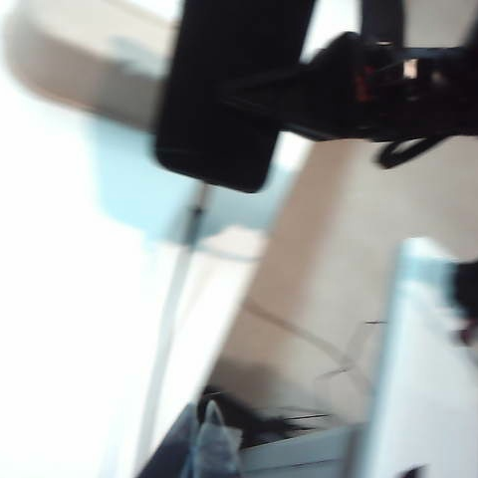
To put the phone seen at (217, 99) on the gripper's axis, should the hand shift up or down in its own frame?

up

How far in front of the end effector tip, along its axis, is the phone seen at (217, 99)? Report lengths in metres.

0.220 metres

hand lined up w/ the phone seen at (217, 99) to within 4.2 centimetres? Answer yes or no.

yes

